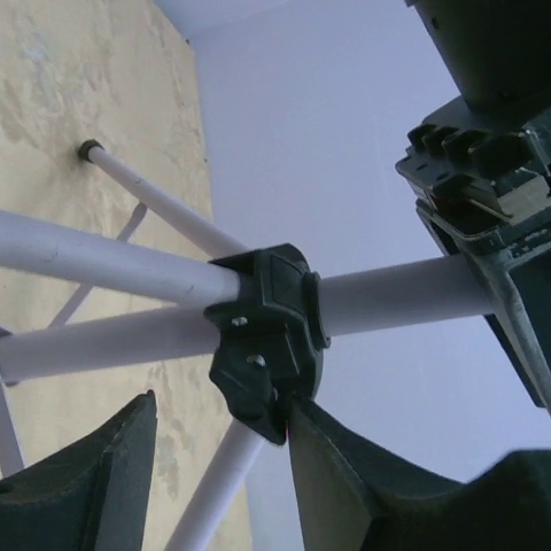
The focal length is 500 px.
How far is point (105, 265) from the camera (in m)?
0.123
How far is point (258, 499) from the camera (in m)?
0.628
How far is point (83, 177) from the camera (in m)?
0.433
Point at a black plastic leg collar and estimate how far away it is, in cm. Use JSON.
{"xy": [265, 367], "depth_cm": 14.7}
